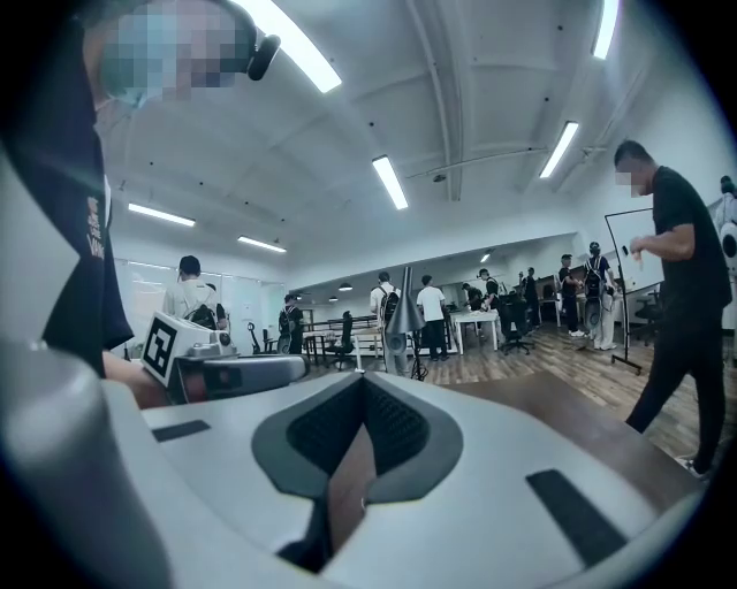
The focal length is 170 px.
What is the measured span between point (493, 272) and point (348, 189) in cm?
553.7

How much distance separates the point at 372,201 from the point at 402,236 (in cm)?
110.7

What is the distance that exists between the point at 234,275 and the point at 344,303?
323.1 cm

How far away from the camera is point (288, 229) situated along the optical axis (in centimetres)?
454.2

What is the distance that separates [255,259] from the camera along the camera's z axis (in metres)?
4.646

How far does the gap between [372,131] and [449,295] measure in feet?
14.869

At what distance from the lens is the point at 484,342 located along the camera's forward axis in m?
3.715

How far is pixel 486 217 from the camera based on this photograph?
3395 mm

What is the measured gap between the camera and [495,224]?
10.859 ft

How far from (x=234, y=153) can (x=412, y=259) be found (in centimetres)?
413.9

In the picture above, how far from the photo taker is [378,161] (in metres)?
1.818

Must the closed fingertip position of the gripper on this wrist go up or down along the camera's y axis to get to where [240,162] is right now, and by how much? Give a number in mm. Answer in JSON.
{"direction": "up", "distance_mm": 2255}

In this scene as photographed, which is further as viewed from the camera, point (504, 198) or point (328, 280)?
point (328, 280)

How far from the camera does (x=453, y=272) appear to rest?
15.778ft

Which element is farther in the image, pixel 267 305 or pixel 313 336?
pixel 267 305

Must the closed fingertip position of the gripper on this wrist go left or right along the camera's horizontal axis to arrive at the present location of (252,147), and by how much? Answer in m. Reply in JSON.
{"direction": "left", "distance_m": 1.829}

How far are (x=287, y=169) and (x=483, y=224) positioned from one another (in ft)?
13.903

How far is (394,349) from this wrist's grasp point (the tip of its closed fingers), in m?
2.309

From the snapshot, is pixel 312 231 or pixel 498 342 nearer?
pixel 498 342

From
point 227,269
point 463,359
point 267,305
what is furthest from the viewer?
point 267,305

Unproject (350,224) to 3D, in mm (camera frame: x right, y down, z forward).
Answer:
(-514, -1884, 4734)

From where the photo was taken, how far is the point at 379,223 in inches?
173.70

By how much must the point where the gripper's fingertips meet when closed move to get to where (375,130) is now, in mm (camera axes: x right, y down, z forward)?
(115, -2481, 1962)

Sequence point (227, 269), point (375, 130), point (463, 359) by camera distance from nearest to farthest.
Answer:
point (375, 130), point (463, 359), point (227, 269)

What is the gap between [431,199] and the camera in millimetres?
3802

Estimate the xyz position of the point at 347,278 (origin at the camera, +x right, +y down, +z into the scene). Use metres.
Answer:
(-0.611, -0.348, 4.872)

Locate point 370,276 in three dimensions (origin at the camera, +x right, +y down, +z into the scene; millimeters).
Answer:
(40, -415, 4904)
